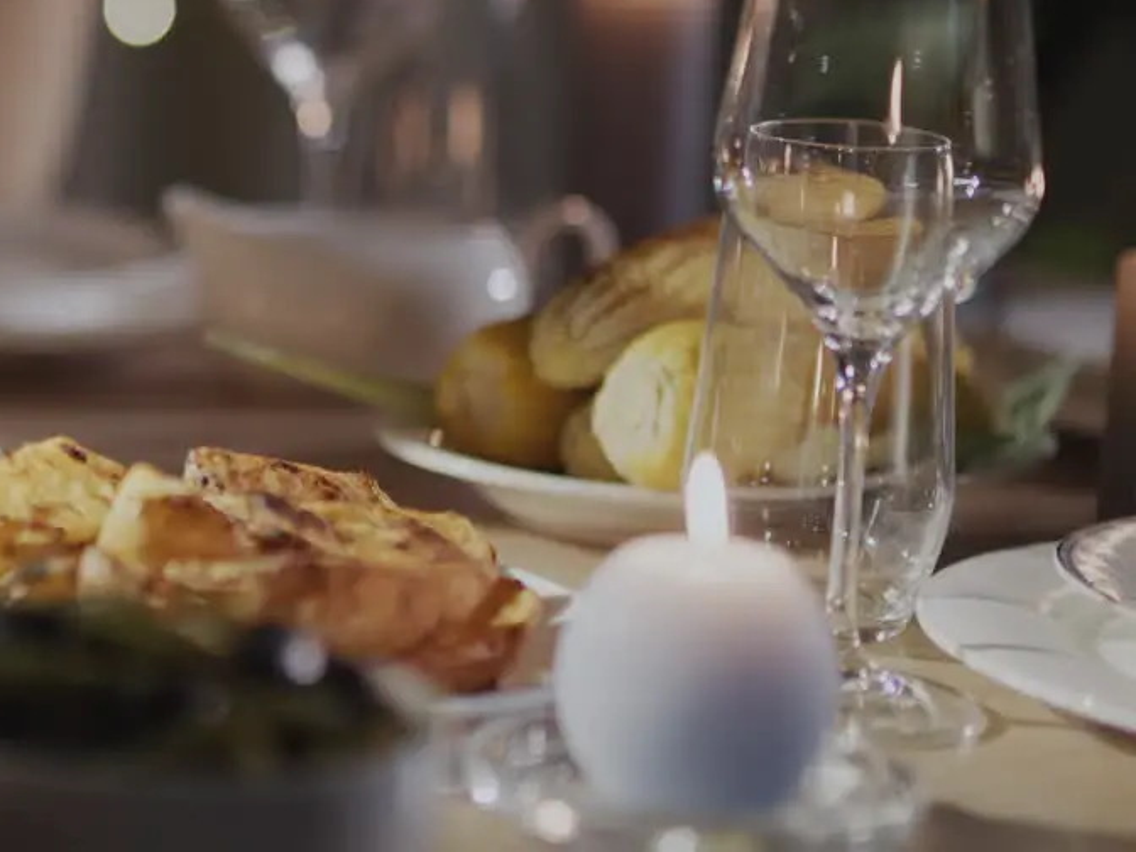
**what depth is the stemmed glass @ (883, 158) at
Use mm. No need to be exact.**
~946 mm.

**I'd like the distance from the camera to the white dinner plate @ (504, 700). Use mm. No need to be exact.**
~892 mm.

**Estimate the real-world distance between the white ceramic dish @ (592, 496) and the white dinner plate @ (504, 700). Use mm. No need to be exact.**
~210 mm.

